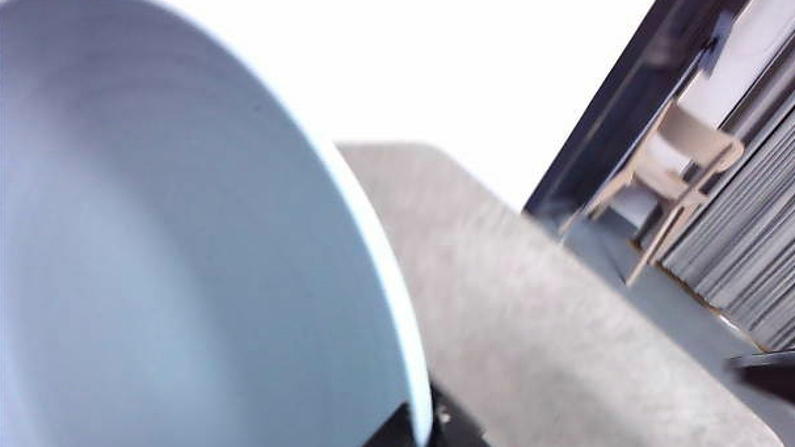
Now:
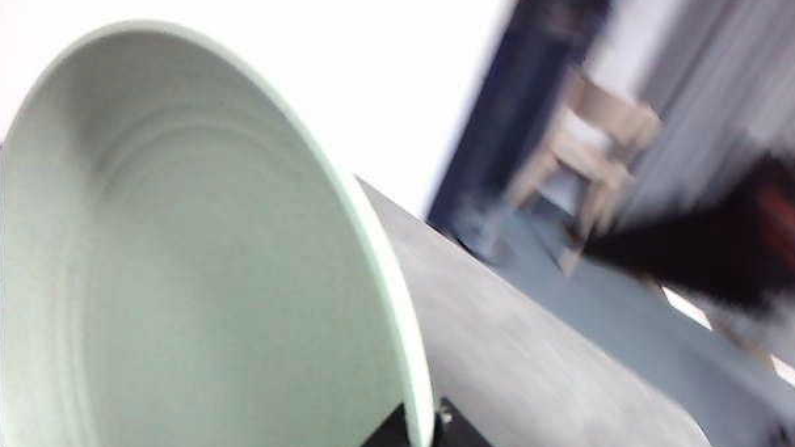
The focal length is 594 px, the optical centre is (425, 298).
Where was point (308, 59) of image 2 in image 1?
[461, 85]
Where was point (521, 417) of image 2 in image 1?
[640, 418]
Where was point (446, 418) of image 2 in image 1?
on the gripper
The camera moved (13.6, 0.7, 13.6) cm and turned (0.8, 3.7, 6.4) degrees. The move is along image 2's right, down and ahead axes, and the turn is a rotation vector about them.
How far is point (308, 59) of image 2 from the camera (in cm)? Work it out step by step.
Match in image 1: (461, 85)
Lens distortion: small
Corrected for the turn = (461, 85) rotated by (-0.8, -3.7, -6.4) degrees = (399, 94)
Disparity in x = 399 - 308 = 91 px
Pixels from centre = 399 - 425 = -26 px
Depth = (focal length * move right - pixels from centre * move ahead) / disparity = (594 * 13.6 - (-26) * 13.6) / 91 = (8078.4 - (-353.6)) / 91 = 8432 / 91 = 92.7 cm
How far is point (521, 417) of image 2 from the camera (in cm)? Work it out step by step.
Match in image 1: (640, 418)
Lens distortion: small
Corrected for the turn = (640, 418) rotated by (-0.8, -3.7, -6.4) degrees = (610, 402)
Disparity in x = 610 - 521 = 89 px
Pixels from centre = 610 - 425 = 185 px
Depth = (focal length * move right - pixels from centre * move ahead) / disparity = (594 * 13.6 - 185 * 13.6) / 89 = (8078.4 - 2516) / 89 = 5562.4 / 89 = 62.5 cm
